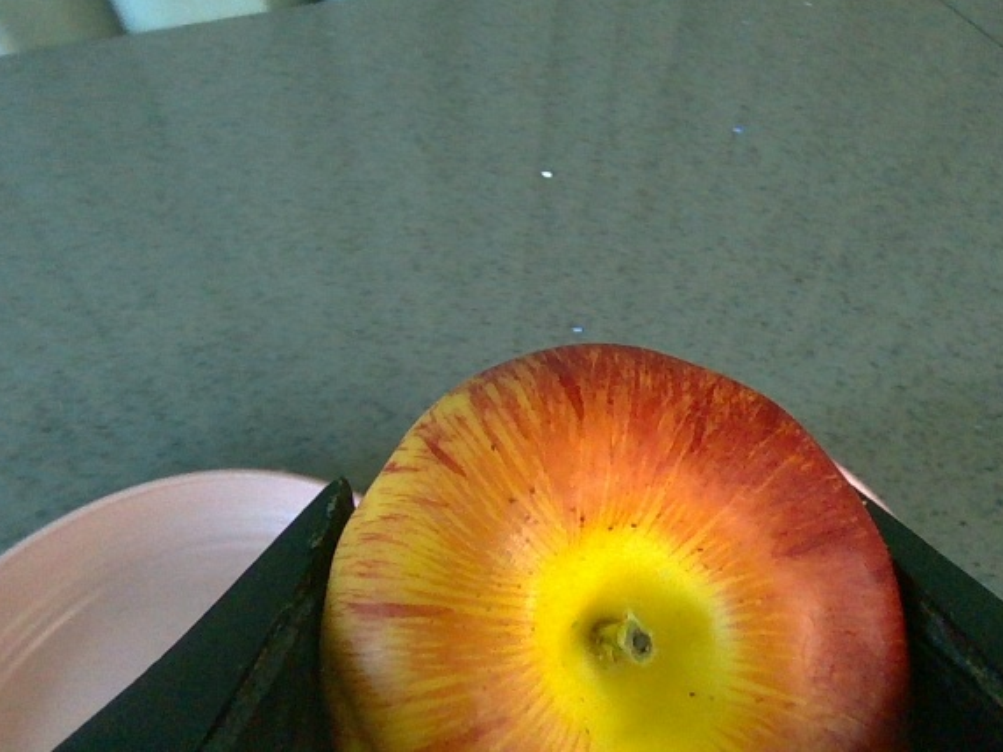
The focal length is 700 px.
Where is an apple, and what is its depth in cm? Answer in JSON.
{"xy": [607, 551], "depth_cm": 7.3}
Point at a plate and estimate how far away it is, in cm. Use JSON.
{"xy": [65, 619], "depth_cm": 22.9}
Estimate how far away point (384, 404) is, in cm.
29.7
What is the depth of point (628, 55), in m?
0.460
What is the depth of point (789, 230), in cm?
37.0
